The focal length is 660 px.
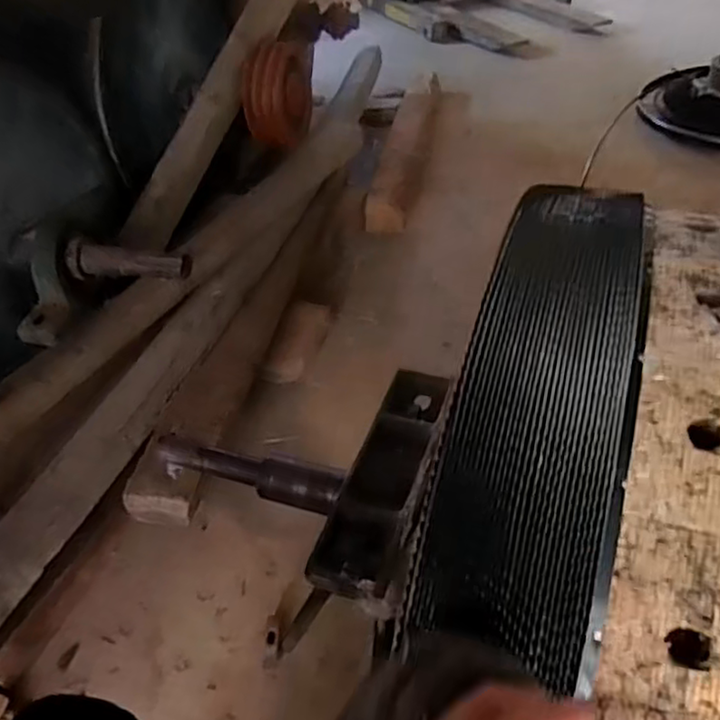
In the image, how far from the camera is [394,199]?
1809 mm

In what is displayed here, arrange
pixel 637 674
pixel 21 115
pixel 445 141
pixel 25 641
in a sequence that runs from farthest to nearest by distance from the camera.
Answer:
pixel 445 141
pixel 21 115
pixel 25 641
pixel 637 674

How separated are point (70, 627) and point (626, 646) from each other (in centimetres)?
92.7

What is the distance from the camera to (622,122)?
202.8cm

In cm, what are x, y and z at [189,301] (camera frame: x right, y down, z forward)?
(-31.7, -10.9, 123.1)

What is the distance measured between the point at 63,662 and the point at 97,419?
35.7cm

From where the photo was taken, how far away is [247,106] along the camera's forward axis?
1.423 metres

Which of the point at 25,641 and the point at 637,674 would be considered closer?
the point at 637,674

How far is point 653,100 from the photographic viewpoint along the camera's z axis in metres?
2.088

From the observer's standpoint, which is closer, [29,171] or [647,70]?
[29,171]

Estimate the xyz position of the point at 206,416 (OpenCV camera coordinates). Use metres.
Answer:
(-0.271, 0.100, 1.162)

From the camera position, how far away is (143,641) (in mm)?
977

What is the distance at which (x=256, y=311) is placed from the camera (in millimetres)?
1326

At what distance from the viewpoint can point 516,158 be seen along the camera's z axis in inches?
76.76

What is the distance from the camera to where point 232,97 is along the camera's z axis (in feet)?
4.537

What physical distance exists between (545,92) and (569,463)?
2224 mm

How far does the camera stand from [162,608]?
1012mm

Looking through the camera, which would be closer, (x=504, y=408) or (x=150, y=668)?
(x=504, y=408)

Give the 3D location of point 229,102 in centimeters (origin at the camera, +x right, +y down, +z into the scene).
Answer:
(-27.2, -53.7, 138.0)

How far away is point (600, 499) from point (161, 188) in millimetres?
1239

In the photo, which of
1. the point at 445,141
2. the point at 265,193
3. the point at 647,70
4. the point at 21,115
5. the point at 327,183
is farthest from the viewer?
the point at 647,70

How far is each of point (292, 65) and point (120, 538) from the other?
3.468ft

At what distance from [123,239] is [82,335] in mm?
301
